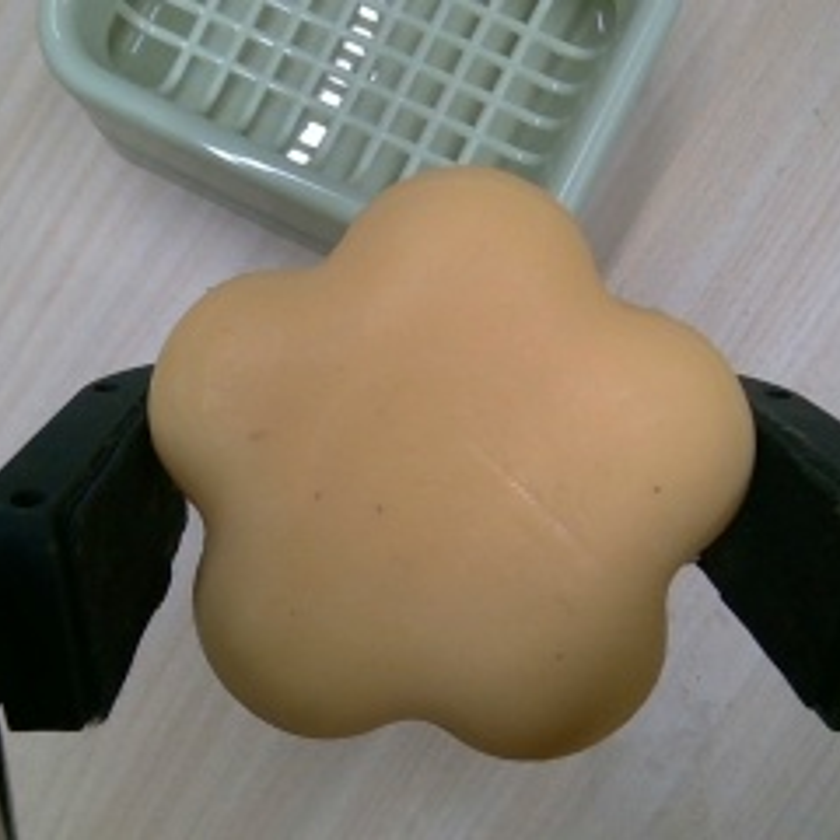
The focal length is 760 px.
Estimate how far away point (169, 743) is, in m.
0.18
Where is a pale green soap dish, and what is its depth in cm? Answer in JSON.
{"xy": [285, 99], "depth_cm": 18.5}
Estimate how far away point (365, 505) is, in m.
0.07
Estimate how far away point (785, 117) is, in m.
0.18
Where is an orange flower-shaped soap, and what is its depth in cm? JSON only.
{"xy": [453, 446], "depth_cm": 7.5}
